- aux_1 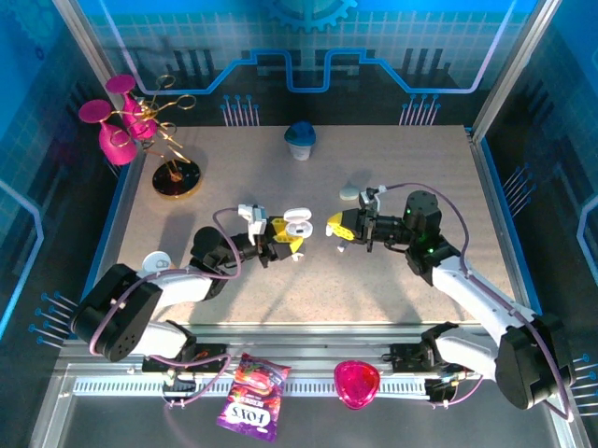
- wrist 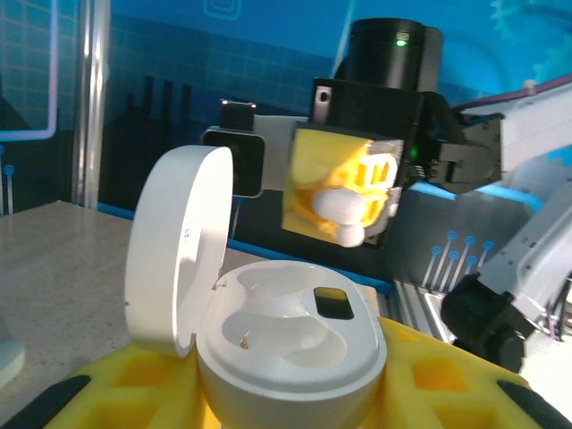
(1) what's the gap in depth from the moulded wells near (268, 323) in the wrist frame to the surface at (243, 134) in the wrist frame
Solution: 14.2 cm.
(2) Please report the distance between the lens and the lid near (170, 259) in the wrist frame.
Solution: 5.7 cm.
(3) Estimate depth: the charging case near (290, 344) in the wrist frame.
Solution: 7.1 cm.
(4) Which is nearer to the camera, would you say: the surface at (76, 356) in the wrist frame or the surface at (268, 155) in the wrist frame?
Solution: The surface at (268, 155) in the wrist frame.
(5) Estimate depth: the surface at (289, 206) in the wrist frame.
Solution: 14.8 cm.
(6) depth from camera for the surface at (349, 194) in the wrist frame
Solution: 13.6 cm.
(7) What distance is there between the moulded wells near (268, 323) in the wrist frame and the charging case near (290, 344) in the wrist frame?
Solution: 0.6 cm.
